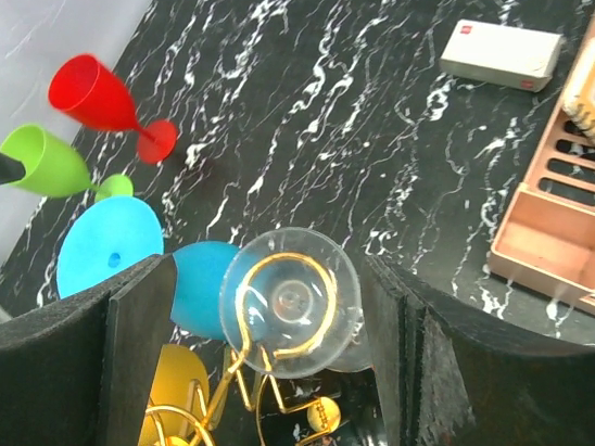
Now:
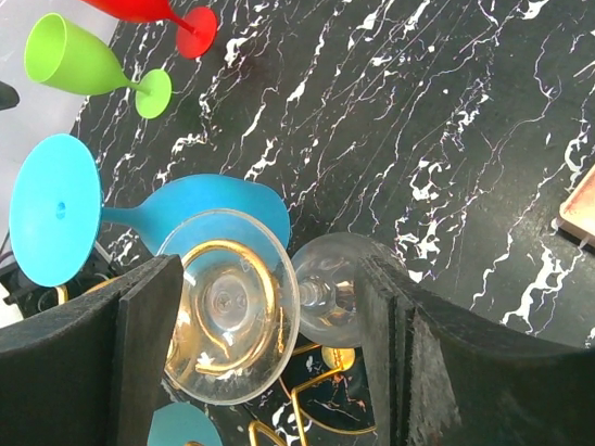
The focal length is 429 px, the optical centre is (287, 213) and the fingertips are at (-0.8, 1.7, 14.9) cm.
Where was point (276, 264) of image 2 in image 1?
[332, 261]
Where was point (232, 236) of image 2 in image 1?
[293, 246]
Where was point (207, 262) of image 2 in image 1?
[271, 271]
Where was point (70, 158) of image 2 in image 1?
[124, 215]
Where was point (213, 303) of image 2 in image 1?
[277, 303]
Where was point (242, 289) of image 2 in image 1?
[304, 288]
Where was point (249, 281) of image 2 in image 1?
[308, 282]
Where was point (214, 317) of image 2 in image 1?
[279, 314]
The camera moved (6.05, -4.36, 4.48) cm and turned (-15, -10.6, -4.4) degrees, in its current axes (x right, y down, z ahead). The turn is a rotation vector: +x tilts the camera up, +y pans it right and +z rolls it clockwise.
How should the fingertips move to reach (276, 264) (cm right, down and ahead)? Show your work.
In image 1: (332, 261)
Lens distortion: small
Corrected for the turn = (332, 261) rotated by (15, 10.6, 4.4) degrees = (416, 154)
Parallax in x = 416 - 276 = 140 px
Pixels from centre = 416 - 287 = 129 px
Depth = (focal length × move right - pixels from centre × move ahead) / parallax = (429 × 6.05 - 129 × 4.48) / 140 = (2595.45 - 577.92) / 140 = 2017.53 / 140 = 14.4 cm
Right of the camera = (x - centre x) × depth / focal length = (276 - 287) × 14.4 / 429 = -0.4 cm
Down from the camera = (y - centre y) × depth / focal length = (264 - 213) × 14.4 / 429 = 1.7 cm
Offset = (right, down, depth) - fingertips = (-0.4, 1.7, 14.4) - (-0.8, 1.7, 14.9) = (0.4, 0.0, -0.5) cm
Between the fingers? yes
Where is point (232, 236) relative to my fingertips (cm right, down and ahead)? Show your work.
In image 1: (293, 246)
Lens distortion: small
Corrected for the turn = (293, 246) rotated by (15, 10.6, 4.4) degrees = (376, 136)
Parallax in x = 376 - 232 = 144 px
Pixels from centre = 376 - 287 = 89 px
Depth = (focal length × move right - pixels from centre × move ahead) / parallax = (429 × 6.05 - 89 × 4.48) / 144 = (2595.45 - 398.72) / 144 = 2196.73 / 144 = 15.3 cm
Right of the camera = (x - centre x) × depth / focal length = (232 - 287) × 15.3 / 429 = -2.0 cm
Down from the camera = (y - centre y) × depth / focal length = (236 - 213) × 15.3 / 429 = 0.8 cm
Offset = (right, down, depth) - fingertips = (-2.0, 0.8, 15.3) - (-0.8, 1.7, 14.9) = (-1.2, -0.9, 0.4) cm
Between the fingers? maybe
